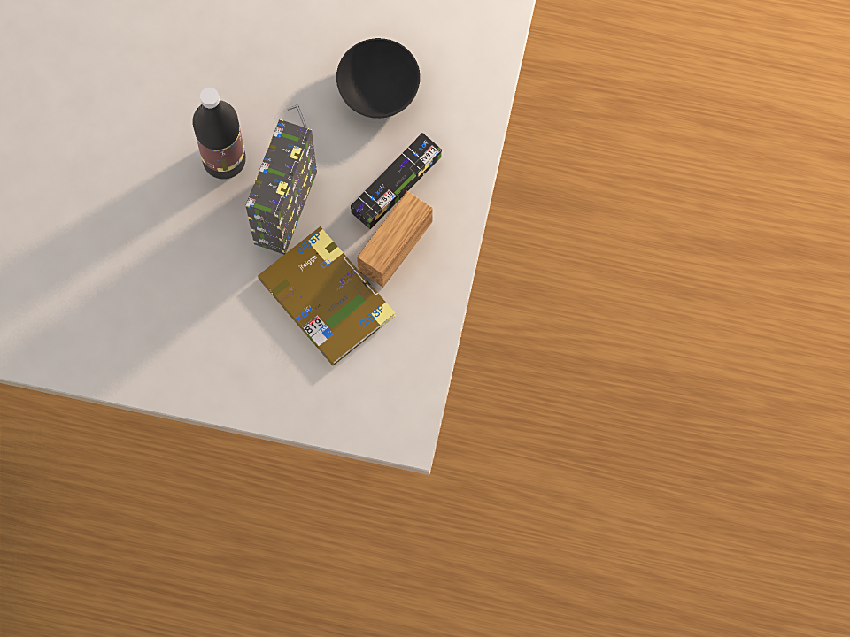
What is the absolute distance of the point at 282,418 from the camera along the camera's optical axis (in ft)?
13.177

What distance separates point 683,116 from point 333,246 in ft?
4.142

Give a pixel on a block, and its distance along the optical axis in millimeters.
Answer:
(395, 239), 4021 millimeters

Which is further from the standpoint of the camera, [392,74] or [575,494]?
[575,494]

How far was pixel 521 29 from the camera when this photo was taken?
4210 millimetres

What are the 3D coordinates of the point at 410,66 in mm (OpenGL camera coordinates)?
(-26, 441, -4157)

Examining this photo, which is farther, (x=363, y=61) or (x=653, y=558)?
(x=653, y=558)

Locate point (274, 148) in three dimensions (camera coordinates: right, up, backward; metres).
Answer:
(-0.248, 0.281, -3.923)

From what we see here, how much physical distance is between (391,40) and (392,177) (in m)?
0.248

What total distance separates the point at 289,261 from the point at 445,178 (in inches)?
12.26

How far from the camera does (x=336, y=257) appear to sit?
4073 mm

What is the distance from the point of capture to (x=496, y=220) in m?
5.011

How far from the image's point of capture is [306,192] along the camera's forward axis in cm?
409.9

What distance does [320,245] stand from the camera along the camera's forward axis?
4078 millimetres

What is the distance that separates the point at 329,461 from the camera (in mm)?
4869

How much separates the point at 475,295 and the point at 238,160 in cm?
100.6

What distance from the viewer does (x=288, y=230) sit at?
4.039m
